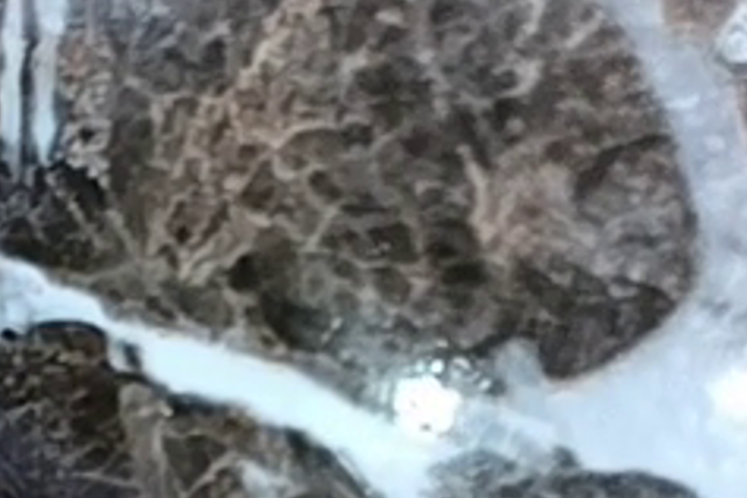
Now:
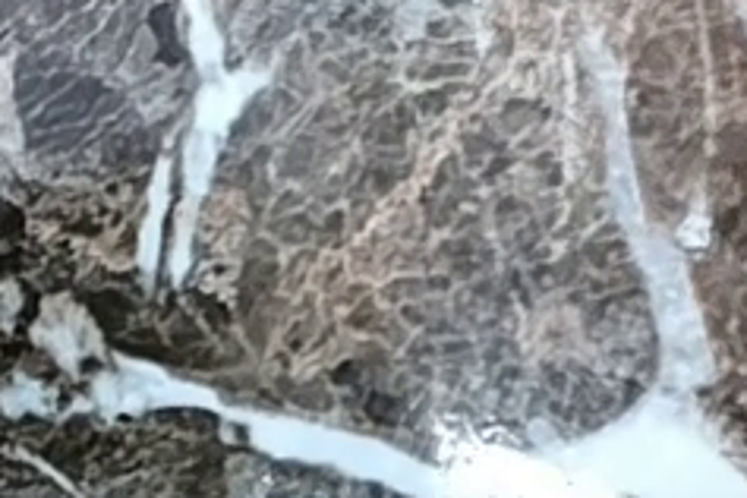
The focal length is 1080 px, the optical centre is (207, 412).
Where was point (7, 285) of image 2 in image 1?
out of view
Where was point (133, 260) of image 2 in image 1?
out of view
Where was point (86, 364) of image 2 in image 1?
out of view
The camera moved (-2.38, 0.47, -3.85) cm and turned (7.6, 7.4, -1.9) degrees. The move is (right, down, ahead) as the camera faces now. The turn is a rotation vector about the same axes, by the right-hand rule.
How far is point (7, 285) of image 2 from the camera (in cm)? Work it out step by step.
Match in image 1: out of view, so can't triangulate
Depth by eye ≈ 15.7 cm
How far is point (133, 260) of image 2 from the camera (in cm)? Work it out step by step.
Match in image 1: out of view, so can't triangulate
Depth by eye ≈ 14.1 cm
